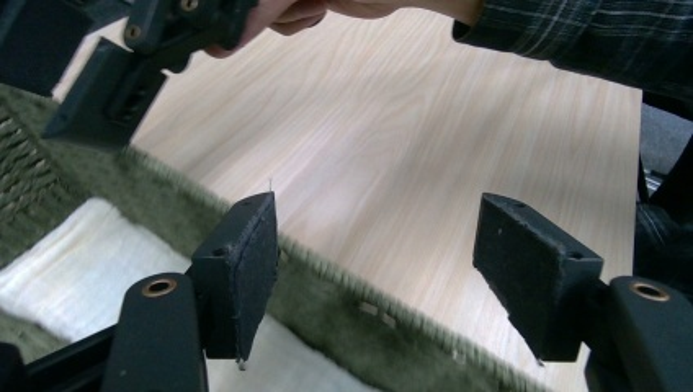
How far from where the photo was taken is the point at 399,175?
0.332 m

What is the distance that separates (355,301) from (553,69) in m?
0.468

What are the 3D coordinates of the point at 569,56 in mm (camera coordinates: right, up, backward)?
(148, 93, -234)

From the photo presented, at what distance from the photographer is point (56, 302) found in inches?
9.21

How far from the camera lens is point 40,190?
0.272 m

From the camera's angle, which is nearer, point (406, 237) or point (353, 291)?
point (353, 291)

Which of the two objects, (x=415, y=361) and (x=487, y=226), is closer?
(x=487, y=226)

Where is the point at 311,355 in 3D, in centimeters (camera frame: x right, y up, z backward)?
(-2.2, -9.9, -22.1)

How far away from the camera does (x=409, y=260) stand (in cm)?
28.3

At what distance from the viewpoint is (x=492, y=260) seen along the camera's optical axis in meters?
0.093

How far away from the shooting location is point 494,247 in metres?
0.092

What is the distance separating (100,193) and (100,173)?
47 millimetres

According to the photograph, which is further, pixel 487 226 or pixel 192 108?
pixel 192 108

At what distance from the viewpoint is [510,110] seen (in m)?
0.407

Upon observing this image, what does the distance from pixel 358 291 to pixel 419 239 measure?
16.5cm

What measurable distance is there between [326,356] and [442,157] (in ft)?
0.718

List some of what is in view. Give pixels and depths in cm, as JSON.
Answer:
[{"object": "cloth", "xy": [82, 262], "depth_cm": 25.0}]

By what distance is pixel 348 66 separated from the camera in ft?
1.383
